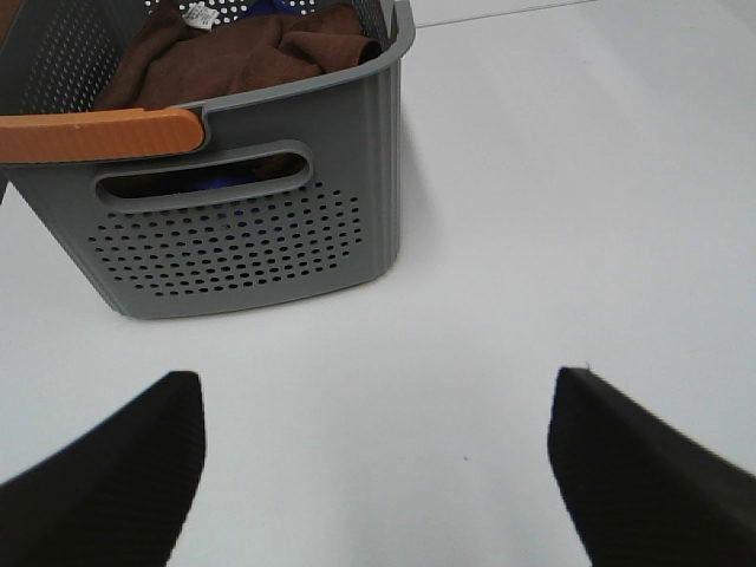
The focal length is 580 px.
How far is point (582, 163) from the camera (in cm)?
53.1
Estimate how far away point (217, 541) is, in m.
0.340
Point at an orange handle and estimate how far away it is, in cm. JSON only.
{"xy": [100, 132], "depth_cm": 28.9}
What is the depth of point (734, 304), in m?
0.424
